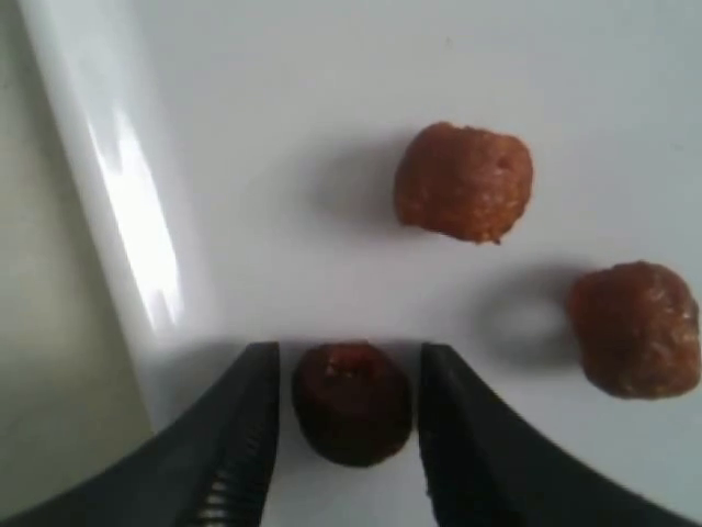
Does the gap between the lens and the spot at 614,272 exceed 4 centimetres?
yes
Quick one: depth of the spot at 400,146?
approx. 11.5 centimetres
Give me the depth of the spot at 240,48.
approx. 11.4 centimetres
